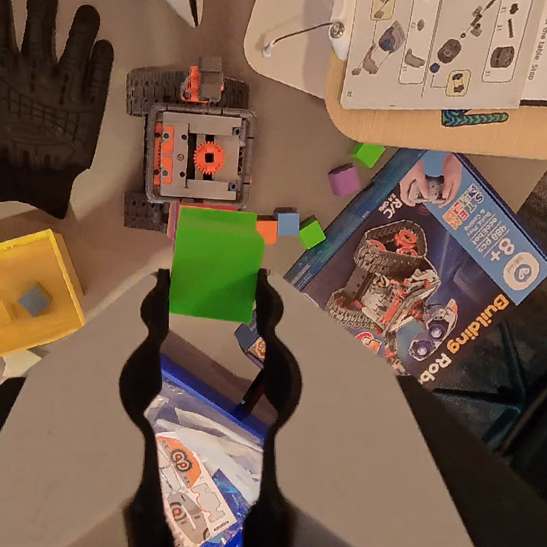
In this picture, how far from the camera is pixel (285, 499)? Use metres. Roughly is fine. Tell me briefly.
Pixel (285, 499) appears at a camera distance of 0.07 m.
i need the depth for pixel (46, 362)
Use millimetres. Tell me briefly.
The distance from the camera to pixel (46, 362) is 90 mm.
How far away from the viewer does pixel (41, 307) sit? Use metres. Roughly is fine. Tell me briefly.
Pixel (41, 307) lies at roughly 0.54 m from the camera.
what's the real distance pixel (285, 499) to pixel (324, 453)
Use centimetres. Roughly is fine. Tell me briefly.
The segment joining pixel (285, 499) and pixel (324, 453) has a length of 1 cm.
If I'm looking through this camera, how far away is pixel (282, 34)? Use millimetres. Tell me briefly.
The camera is separated from pixel (282, 34) by 578 mm.
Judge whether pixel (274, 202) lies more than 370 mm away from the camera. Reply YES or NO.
YES.
